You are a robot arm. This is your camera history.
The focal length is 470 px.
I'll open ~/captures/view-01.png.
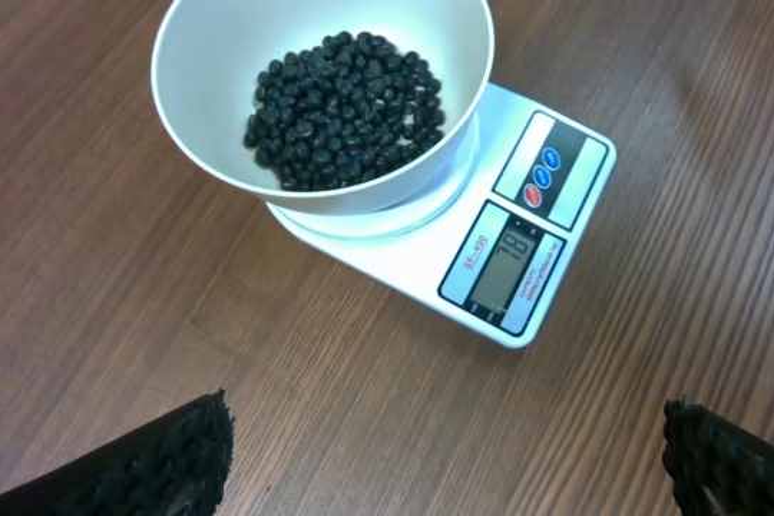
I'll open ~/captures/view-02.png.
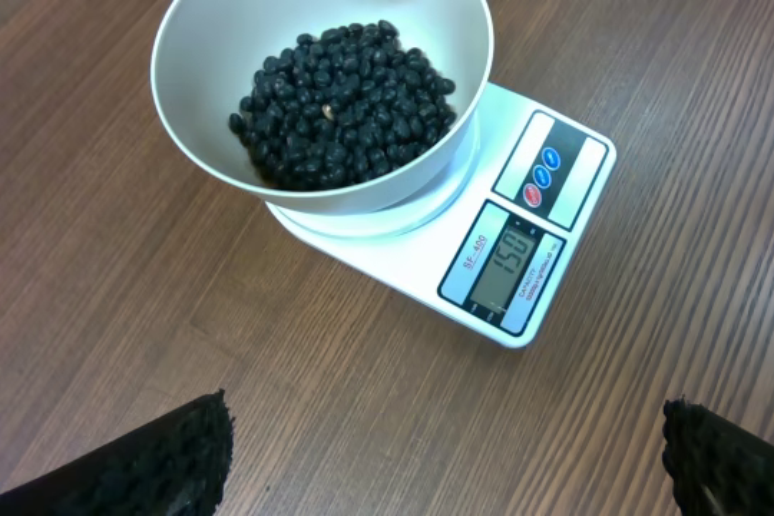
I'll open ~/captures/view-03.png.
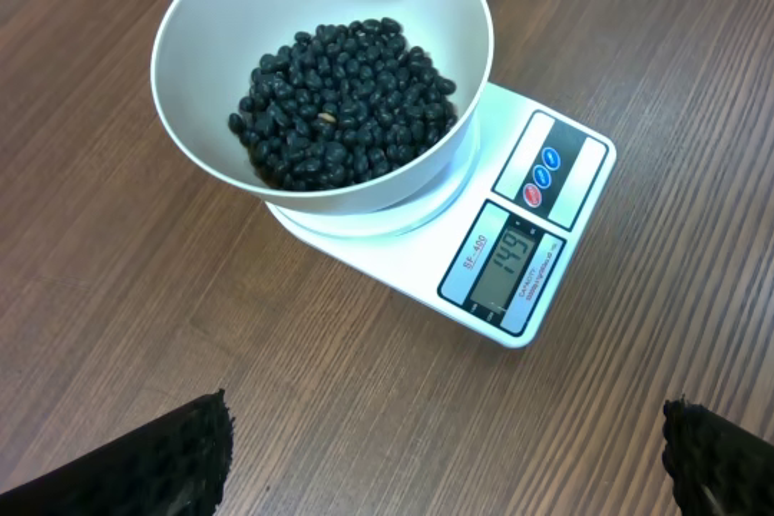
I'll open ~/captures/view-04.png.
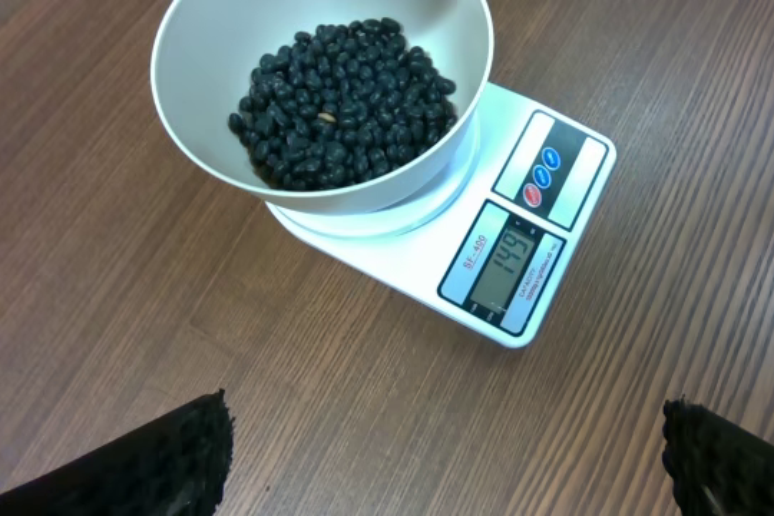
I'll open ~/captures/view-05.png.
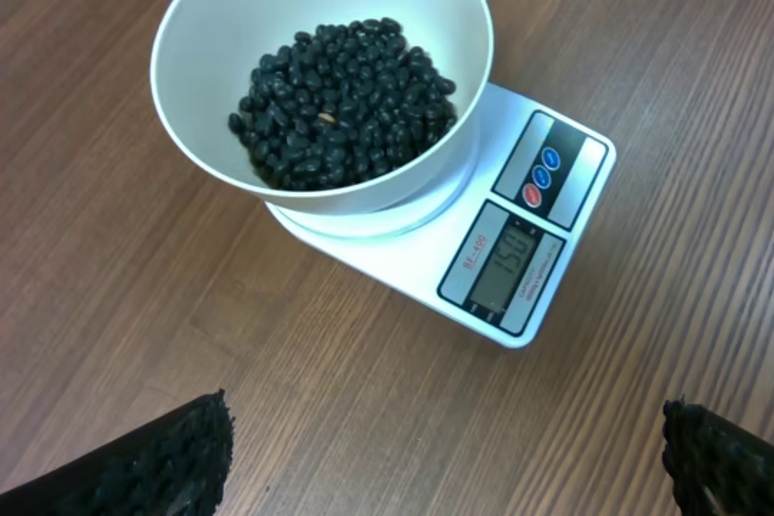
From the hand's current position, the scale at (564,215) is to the right.
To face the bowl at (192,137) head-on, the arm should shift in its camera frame up.
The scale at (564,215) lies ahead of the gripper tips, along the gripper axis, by 20 cm.
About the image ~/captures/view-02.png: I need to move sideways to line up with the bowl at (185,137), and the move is 13 cm to the left.
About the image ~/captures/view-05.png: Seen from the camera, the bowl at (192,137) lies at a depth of 23 cm.
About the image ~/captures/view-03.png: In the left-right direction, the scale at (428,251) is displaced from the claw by 2 cm to the left.
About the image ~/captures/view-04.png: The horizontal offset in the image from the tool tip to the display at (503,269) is 3 cm to the right.
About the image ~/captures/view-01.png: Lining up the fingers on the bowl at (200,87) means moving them 14 cm to the left and 5 cm up.
